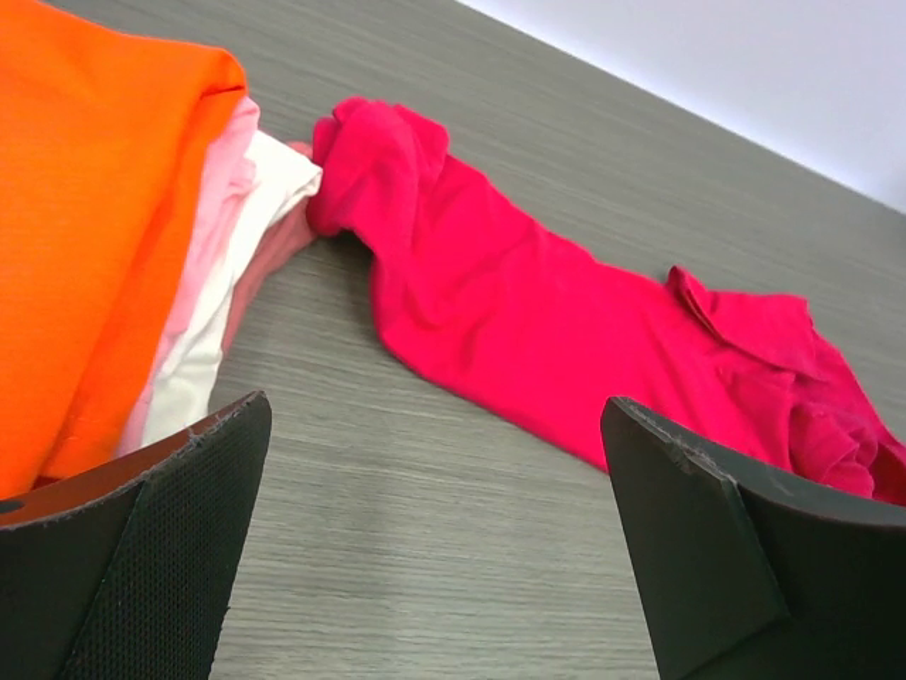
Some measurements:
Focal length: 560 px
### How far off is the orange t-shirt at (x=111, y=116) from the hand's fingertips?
16.1 cm.

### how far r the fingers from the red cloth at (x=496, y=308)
23.0 cm.

